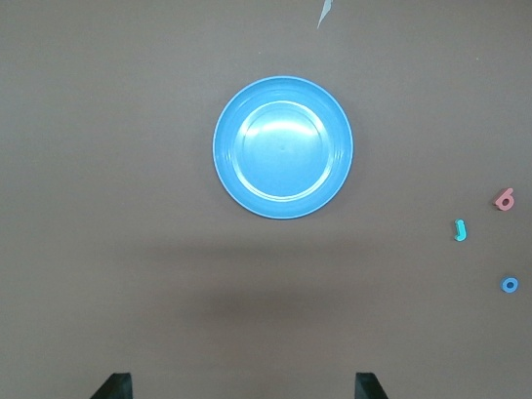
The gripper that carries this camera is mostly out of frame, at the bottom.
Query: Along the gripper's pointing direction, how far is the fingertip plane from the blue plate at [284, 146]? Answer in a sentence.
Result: In the gripper's forward direction, the gap from the tips to the blue plate at [284, 146] measures 40.2 centimetres.
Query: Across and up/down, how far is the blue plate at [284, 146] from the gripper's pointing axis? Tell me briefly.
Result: Shift 3.3 centimetres right and 16.1 centimetres up.
